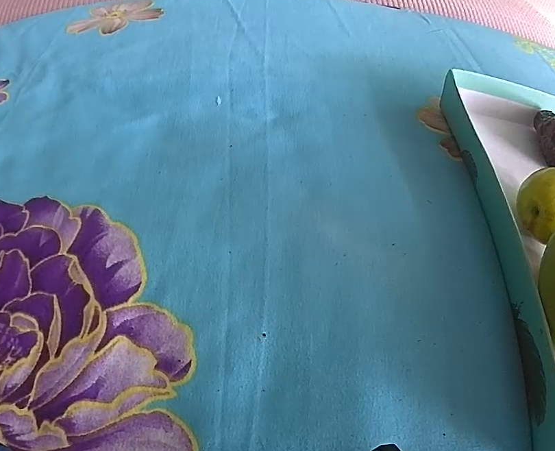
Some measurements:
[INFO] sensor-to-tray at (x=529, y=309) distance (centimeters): 15.3
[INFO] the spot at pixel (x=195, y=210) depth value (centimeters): 19.2
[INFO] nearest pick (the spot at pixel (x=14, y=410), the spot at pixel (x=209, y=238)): spot at pixel (x=14, y=410)
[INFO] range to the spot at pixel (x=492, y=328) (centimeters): 16.5
